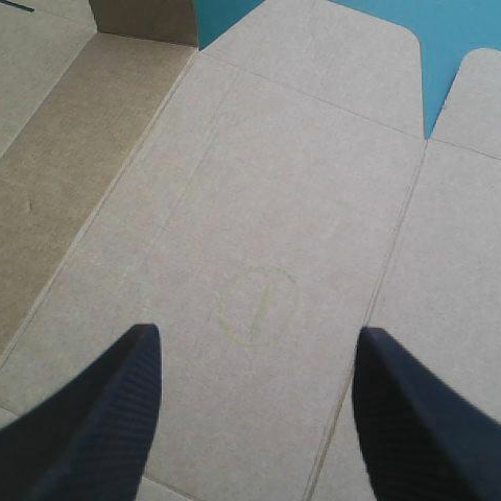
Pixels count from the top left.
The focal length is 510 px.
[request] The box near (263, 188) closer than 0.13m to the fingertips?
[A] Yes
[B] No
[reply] B
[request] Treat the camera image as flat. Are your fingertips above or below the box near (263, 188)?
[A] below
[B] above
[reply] A
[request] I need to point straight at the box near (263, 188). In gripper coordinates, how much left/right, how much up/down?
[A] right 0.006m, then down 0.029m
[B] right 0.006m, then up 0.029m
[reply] A
